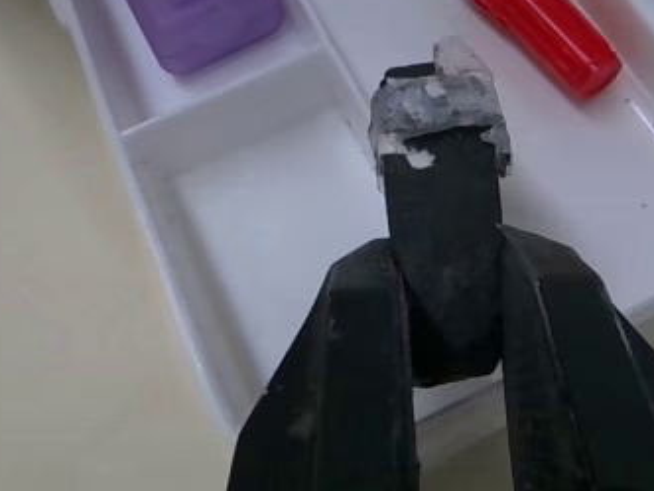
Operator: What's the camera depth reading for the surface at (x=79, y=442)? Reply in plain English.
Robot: Estimated at 0.133 m.
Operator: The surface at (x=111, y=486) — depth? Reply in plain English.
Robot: 0.129 m or so.
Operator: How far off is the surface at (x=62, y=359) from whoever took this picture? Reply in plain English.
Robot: It's roughly 0.139 m from the lens.
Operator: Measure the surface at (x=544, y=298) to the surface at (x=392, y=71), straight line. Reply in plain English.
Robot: They're about 0.040 m apart.
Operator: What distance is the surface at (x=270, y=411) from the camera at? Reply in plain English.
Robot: It's roughly 0.071 m from the lens.
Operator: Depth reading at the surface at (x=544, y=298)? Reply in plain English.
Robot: Somewhere near 0.075 m.
